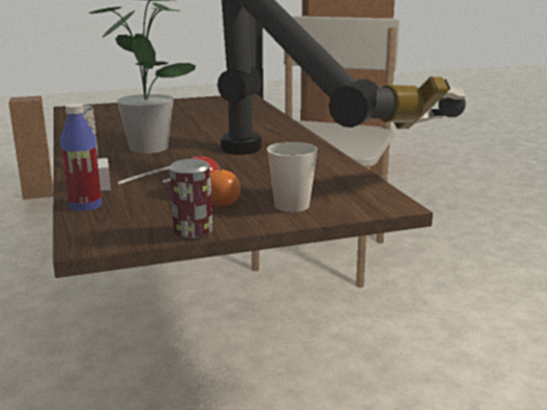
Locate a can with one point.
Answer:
(190, 199)

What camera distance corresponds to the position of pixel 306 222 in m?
1.14

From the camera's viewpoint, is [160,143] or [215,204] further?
[160,143]

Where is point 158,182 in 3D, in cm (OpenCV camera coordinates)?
(-24.0, -4.7, 134.1)

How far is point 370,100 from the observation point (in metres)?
1.14

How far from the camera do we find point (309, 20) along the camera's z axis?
2.33 metres

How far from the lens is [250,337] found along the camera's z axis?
1.91 m

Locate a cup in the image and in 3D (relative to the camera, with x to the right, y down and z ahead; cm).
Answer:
(292,175), at (3.4, -5.3, 114.8)

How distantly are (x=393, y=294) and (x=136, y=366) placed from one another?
0.87 meters

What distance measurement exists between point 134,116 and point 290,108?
1.05m

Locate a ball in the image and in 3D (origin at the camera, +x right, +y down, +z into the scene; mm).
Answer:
(451, 107), at (353, -194, 1278)

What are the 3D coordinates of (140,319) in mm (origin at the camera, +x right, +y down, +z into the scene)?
(-413, 356, 2002)

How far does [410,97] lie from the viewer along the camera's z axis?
1198 millimetres

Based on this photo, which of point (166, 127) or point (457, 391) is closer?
point (166, 127)

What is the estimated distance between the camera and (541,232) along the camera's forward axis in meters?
2.62

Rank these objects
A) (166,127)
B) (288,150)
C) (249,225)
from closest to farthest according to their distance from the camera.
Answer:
(249,225), (288,150), (166,127)

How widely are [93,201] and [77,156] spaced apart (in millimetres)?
92

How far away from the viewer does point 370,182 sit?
52.63 inches

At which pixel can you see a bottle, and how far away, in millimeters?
[80, 161], 1159 millimeters

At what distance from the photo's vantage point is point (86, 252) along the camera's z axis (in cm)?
102.4

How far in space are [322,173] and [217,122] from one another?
1.736ft
